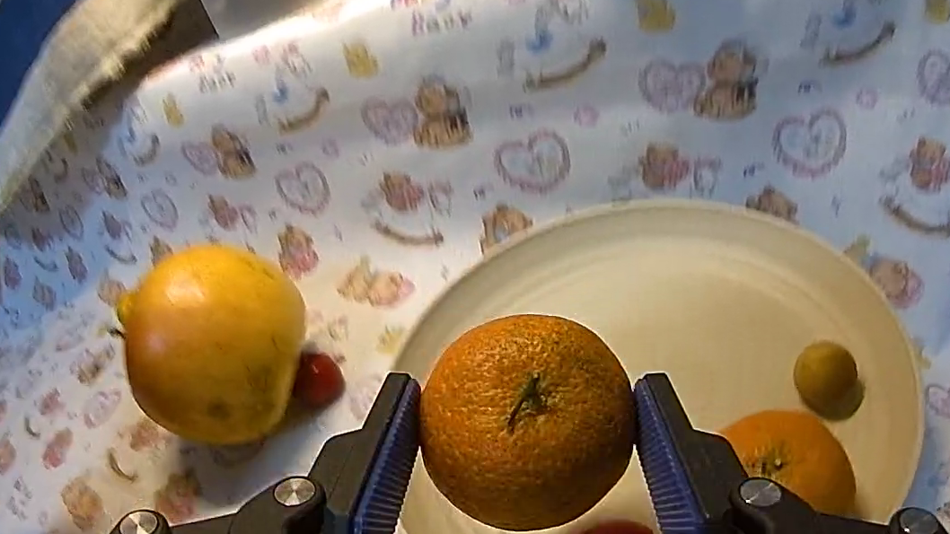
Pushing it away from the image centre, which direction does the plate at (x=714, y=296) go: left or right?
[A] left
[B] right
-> B
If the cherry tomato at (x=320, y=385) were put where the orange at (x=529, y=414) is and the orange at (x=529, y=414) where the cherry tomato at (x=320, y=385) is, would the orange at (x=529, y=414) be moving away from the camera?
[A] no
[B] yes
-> B
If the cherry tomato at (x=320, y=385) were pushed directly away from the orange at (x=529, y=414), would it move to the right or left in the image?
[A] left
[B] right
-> A
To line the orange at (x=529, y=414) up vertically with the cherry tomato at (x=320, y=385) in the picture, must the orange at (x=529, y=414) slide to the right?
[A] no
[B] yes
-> A
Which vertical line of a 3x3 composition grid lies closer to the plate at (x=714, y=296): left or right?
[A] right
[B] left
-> A
